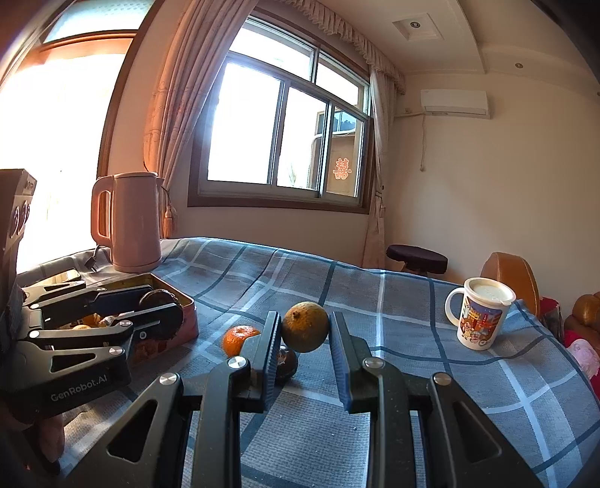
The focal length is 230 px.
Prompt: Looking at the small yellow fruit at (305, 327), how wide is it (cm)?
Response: 2.3 cm.

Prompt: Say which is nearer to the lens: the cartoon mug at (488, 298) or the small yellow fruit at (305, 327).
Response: The small yellow fruit.

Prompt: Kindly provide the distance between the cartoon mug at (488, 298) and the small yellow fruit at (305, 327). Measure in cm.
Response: 30.3 cm.

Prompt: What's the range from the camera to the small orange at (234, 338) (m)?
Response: 0.232 m.

